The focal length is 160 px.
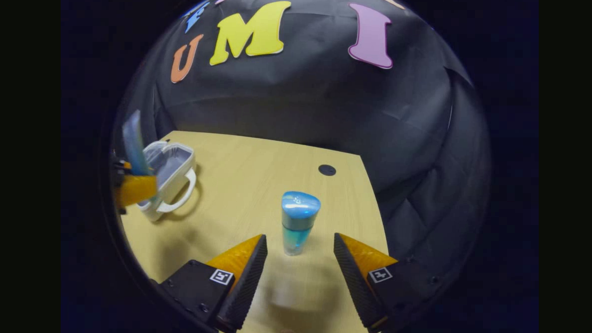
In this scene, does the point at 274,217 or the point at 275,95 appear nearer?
the point at 274,217

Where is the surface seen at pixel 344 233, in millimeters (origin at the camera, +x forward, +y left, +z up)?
(319, -108, -164)

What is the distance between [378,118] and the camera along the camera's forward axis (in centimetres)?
54.9

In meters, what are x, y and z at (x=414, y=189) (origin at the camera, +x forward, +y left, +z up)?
(0.764, -0.695, -0.136)

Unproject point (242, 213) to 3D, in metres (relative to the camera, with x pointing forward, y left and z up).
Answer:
(0.338, 0.121, -0.117)

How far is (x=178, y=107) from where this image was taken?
1.940ft

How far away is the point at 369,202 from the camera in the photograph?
16.20 inches

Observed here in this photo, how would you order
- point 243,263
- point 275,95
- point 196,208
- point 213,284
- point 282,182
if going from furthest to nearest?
1. point 275,95
2. point 282,182
3. point 196,208
4. point 243,263
5. point 213,284

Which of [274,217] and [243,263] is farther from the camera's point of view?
[274,217]

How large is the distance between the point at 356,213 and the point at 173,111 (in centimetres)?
92.8

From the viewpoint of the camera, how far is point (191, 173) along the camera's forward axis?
1.160 ft

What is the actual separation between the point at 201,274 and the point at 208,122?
2.497ft

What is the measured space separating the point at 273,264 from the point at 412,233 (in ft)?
3.103

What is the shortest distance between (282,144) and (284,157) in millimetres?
106

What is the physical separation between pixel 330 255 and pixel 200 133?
780mm

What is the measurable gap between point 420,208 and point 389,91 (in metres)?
0.731

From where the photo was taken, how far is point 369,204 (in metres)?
0.406

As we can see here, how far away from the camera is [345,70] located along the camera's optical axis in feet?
1.477

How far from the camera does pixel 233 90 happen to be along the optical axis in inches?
22.21

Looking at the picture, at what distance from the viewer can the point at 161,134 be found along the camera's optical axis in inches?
26.73

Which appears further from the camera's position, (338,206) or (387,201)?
(387,201)

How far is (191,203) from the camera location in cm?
33.8

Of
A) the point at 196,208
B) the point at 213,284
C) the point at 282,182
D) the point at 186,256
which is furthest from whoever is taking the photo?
the point at 282,182
